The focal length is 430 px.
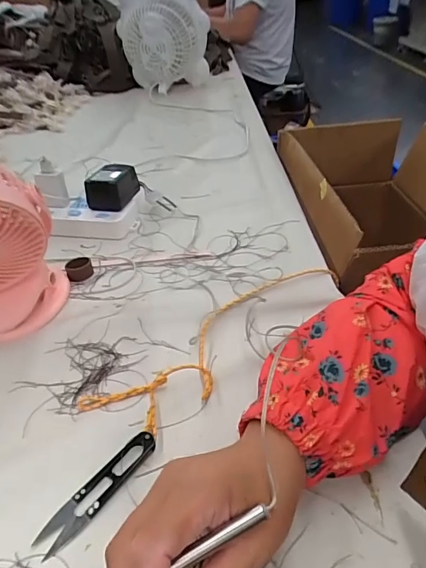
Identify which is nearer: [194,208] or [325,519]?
[325,519]

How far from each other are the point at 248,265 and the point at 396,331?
0.212 m

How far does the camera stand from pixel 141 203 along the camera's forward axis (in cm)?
61.4

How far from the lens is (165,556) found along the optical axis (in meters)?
0.194

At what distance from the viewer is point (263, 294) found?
45.4cm

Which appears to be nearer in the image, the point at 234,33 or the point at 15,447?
the point at 15,447

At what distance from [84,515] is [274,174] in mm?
559

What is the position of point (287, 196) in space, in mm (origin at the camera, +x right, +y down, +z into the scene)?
(110, -129, 630)

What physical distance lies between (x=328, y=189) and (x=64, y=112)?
2.300ft

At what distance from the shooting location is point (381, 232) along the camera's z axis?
88.0cm

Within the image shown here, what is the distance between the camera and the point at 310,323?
0.353 m

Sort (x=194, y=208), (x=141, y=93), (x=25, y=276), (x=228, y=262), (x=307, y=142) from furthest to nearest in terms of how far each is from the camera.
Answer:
(x=141, y=93) > (x=307, y=142) > (x=194, y=208) > (x=228, y=262) > (x=25, y=276)

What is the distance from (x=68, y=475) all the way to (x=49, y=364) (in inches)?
4.62

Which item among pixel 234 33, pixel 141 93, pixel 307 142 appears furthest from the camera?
pixel 234 33

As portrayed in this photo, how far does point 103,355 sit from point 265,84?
1613 mm

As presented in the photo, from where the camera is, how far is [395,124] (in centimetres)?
77.0

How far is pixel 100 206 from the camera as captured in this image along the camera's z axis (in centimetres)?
57.3

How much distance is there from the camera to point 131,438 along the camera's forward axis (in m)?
0.339

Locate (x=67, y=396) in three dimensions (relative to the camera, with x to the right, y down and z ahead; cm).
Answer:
(-13.0, 10.1, 38.0)

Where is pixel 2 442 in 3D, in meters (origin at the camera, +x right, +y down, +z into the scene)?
(-0.173, 0.130, 0.350)

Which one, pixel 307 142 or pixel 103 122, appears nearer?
pixel 307 142

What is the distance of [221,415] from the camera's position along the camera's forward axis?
0.359 m

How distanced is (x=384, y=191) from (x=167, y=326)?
1.998 ft
